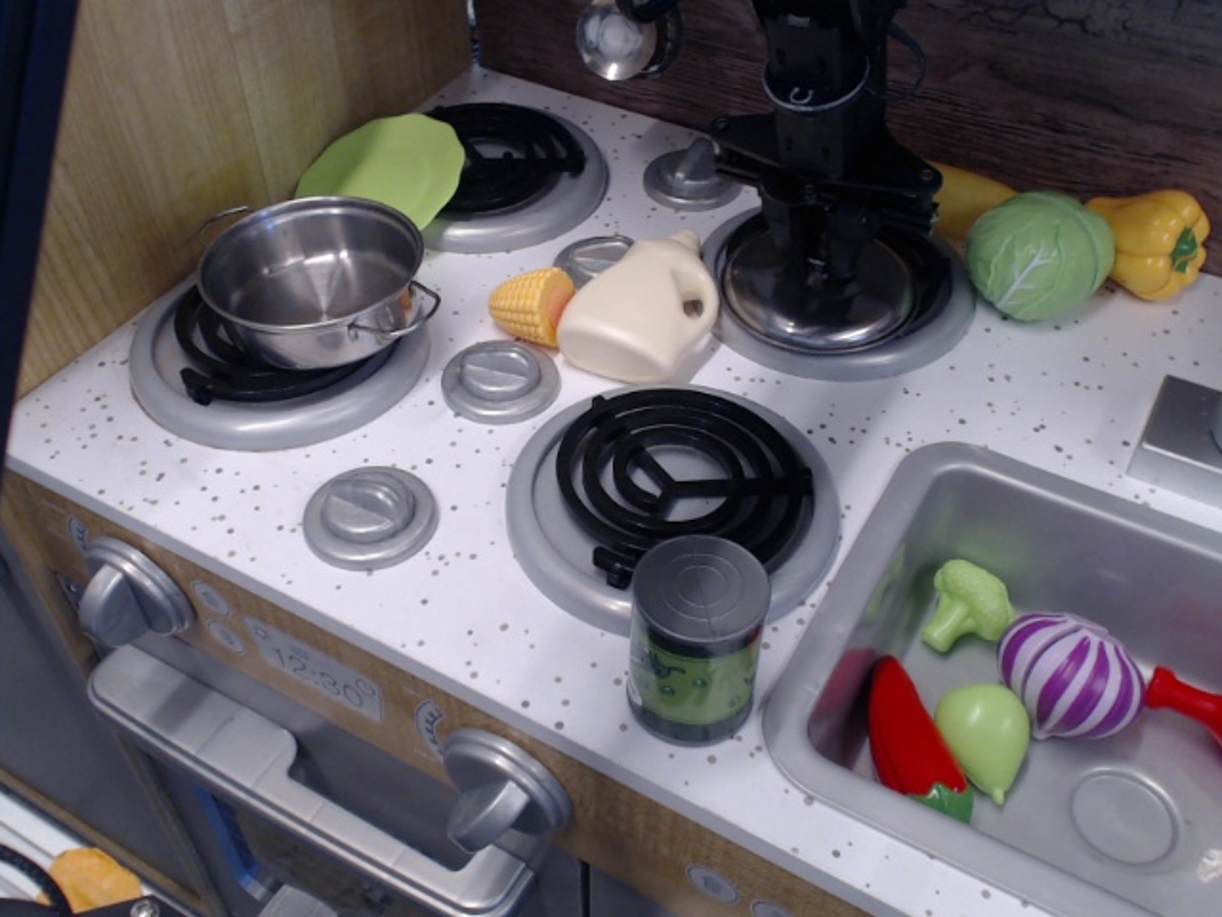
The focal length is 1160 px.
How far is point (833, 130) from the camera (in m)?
0.459
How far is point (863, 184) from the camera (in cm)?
47.8
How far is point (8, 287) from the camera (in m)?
0.173
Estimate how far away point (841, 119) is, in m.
0.454
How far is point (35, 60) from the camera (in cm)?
16.3
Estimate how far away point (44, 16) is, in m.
0.161
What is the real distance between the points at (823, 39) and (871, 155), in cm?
7.2
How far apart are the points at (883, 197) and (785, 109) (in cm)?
6.1
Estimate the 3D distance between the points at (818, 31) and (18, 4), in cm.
32.0
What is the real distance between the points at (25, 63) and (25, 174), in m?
0.016
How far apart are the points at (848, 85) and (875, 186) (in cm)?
4.9
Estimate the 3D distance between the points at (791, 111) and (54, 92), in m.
0.343
